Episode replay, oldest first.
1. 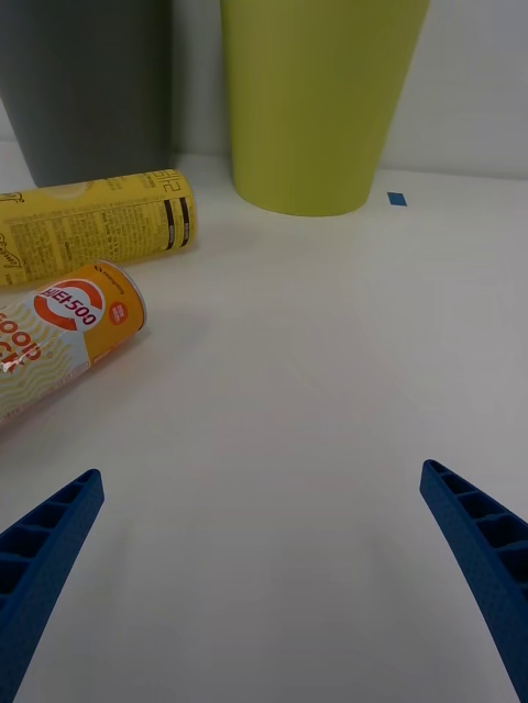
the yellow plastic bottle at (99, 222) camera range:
32 centimeters
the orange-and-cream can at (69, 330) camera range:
23 centimeters
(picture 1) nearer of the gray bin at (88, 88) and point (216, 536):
point (216, 536)
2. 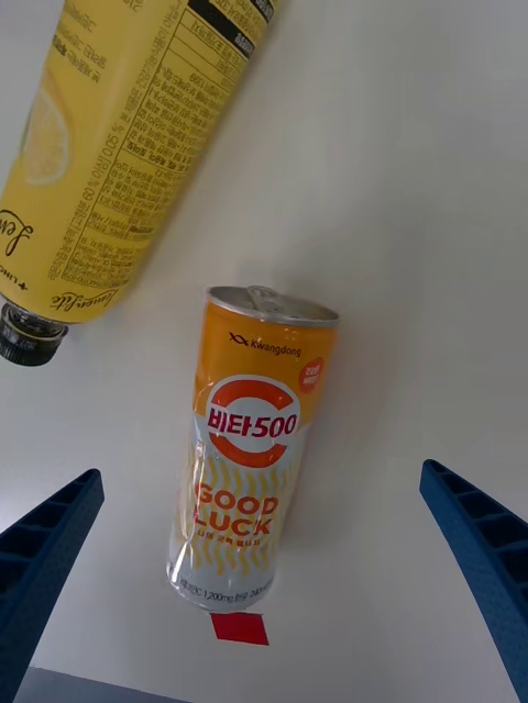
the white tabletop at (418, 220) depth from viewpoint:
16 centimeters
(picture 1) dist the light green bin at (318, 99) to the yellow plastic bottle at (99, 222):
21 centimeters
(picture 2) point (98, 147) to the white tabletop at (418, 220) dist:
12 centimeters
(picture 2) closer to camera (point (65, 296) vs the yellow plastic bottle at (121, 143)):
the yellow plastic bottle at (121, 143)
